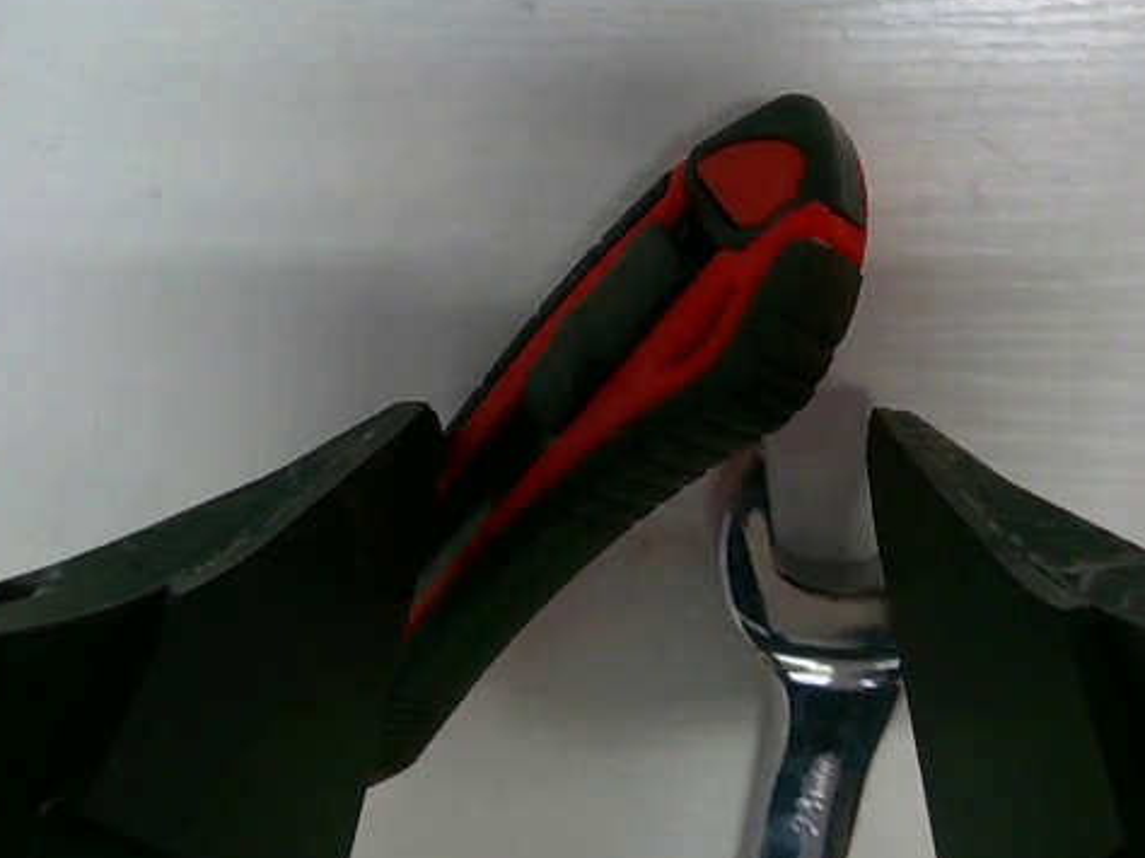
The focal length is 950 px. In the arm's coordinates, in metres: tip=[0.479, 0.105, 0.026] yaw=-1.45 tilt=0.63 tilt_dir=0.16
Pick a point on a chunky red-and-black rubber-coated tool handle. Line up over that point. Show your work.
Chunky red-and-black rubber-coated tool handle: at (658, 341)
Spot straight below the gripper: (650, 430)
Error right in the image ≈ 0.002 m
Error up in the image ≈ 0.020 m
Image right, in the arm's axes = (cos(yaw), sin(yaw)) = (cos(-1.45), sin(-1.45)) = (0.121, -0.993)
Image up, in the arm's axes = (-sin(yaw), cos(yaw)) = (0.993, 0.121)
Move = error right * image right + error up * image up = 0.002 * (0.121, -0.993) + 0.020 * (0.993, 0.121) = (0.020, 0.000) m
Target = tip + move = (0.479, 0.105) + (0.020, 0.000) = (0.499, 0.105) m
Distance to move = sqrt(0.020^2 + 0.000^2) = 0.02000 m
Lined up to begin with (within 0.02 m)? 0.02000 >= 0.02, so no
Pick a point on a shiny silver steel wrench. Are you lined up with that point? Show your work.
Shiny silver steel wrench: at (812, 726)
Spot straight below the gripper: (650, 430)
Error right in the image ≈ 0.027 m
Error up in the image ≈ -0.057 m
Image right, in the arm's axes = (cos(yaw), sin(yaw)) = (cos(-1.45), sin(-1.45)) = (0.121, -0.993)
Image up, in the arm's axes = (-sin(yaw), cos(yaw)) = (0.993, 0.121)
Move = error right * image right + error up * image up = 0.027 * (0.121, -0.993) + (-0.057) * (0.993, 0.121) = (-0.053, -0.034) m
Target = tip + move = (0.479, 0.105) + (-0.053, -0.034) = (0.426, 0.071) m
Distance to move = sqrt((-0.053)^2 + (-0.034)^2) = 0.063 m
Lined up (within 0.02 m)? 0.063 >= 0.02, so no
